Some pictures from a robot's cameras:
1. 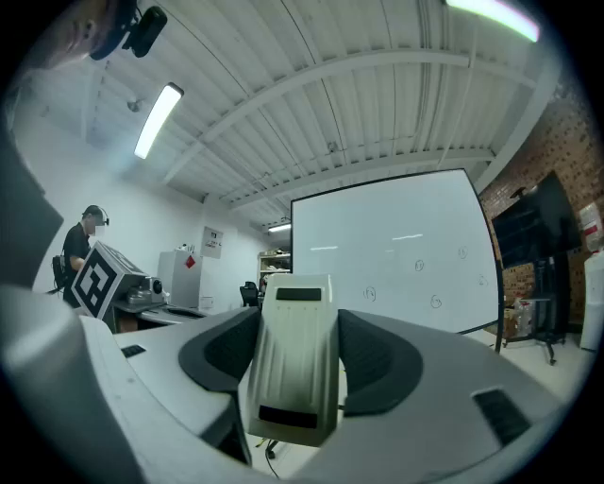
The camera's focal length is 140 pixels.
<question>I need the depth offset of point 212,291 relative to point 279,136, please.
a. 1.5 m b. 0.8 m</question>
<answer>b.</answer>
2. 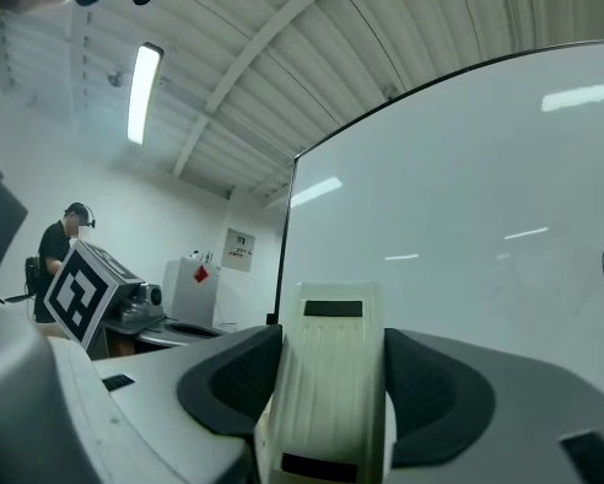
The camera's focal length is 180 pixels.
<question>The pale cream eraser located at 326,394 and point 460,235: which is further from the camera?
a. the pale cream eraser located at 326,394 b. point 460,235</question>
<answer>b.</answer>
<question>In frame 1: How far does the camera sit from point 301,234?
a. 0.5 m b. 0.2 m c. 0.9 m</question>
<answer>c.</answer>
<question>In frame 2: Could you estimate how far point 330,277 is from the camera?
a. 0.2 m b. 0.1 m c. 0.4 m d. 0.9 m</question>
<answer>c.</answer>
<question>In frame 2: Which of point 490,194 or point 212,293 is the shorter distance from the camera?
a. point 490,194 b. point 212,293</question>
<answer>a.</answer>
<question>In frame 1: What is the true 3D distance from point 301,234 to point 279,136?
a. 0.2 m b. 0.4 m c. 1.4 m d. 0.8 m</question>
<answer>c.</answer>
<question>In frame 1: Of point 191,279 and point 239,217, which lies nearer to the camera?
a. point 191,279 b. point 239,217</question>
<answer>a.</answer>
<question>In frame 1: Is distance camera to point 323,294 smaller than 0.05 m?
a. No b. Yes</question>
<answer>a.</answer>
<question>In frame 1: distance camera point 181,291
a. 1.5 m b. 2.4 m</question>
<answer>a.</answer>
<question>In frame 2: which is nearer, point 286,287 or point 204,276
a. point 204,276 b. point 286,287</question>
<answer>b.</answer>
